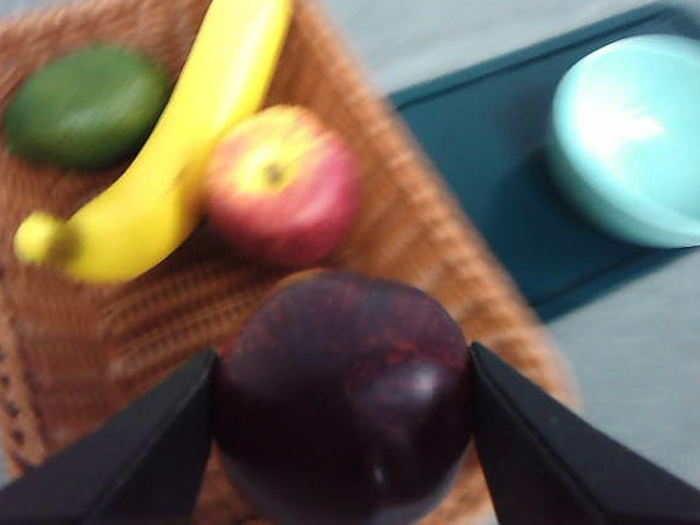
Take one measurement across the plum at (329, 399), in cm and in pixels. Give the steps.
Physical size: about 4.9 cm
Edges: (216, 399), (467, 399)
Size in the image = 467 - 216 = 251 px
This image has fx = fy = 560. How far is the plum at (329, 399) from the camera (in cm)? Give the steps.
Distance from the camera = focal length * physical size / size in the image = 560 * 4.9 / 251 = 10.9 cm
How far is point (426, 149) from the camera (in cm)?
34.3
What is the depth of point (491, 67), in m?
0.376
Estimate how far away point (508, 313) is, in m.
0.235
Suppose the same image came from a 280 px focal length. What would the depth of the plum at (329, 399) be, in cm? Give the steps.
Distance from the camera = focal length * physical size / size in the image = 280 * 4.9 / 251 = 5.5 cm
